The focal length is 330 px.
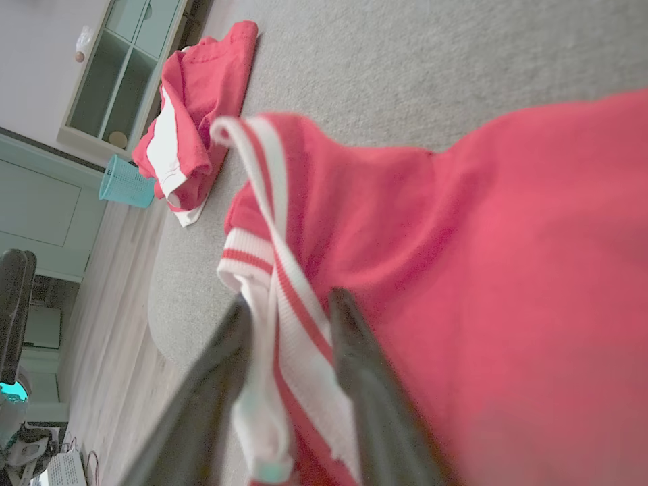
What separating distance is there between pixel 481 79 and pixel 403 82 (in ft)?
0.11

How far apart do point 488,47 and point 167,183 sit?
22.5 centimetres

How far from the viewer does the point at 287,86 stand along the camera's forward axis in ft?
0.72

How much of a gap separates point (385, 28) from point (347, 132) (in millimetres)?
54

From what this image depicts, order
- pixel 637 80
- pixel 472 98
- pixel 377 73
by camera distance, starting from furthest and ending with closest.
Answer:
pixel 377 73, pixel 472 98, pixel 637 80

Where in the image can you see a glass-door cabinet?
(124, 71)

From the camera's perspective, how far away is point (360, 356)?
7.4 centimetres

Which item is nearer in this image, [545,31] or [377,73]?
[545,31]

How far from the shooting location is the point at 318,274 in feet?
0.33

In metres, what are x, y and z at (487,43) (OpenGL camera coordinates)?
(0.058, 0.071, -0.124)

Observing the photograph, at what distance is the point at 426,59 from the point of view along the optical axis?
0.467 ft

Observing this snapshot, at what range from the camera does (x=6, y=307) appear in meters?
0.17

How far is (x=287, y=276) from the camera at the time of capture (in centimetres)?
9.1

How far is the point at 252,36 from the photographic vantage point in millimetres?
280

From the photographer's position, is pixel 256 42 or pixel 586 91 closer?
pixel 586 91

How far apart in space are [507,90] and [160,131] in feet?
0.83

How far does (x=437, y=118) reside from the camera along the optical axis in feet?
0.43

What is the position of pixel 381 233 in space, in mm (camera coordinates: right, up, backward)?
(17, 3, -100)
